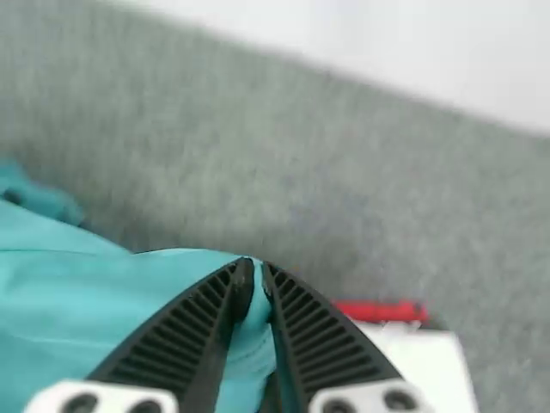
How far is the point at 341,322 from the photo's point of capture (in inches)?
3.93

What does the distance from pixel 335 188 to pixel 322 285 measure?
0.096 meters

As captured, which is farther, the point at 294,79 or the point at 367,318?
the point at 294,79

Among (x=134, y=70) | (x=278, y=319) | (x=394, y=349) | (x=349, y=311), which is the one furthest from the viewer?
(x=134, y=70)

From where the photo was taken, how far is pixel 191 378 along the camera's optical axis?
0.083m

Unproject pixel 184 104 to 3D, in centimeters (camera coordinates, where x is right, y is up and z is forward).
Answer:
(-9.1, 9.4, 35.8)

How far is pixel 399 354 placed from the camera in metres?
0.266

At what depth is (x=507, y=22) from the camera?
405mm

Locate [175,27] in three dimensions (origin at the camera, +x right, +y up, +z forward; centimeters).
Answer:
(-10.9, 18.2, 39.4)

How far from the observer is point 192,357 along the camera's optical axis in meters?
0.088

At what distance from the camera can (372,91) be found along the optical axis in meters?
0.442

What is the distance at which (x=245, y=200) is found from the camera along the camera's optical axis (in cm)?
33.6

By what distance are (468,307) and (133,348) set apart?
0.348 m

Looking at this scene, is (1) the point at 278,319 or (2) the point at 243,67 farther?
(2) the point at 243,67

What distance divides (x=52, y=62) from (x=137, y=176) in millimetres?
131

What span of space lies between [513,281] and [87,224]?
15.53 inches

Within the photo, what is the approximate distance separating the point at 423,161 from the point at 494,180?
0.309 ft

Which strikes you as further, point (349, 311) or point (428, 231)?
point (428, 231)

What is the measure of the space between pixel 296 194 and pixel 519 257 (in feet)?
0.817

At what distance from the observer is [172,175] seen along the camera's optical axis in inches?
12.82

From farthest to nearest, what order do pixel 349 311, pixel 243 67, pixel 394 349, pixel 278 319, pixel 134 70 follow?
pixel 243 67 > pixel 134 70 > pixel 349 311 > pixel 394 349 > pixel 278 319

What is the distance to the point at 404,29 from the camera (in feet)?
1.346

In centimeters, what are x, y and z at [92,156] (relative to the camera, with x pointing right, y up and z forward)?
(-15.3, 4.1, 31.2)
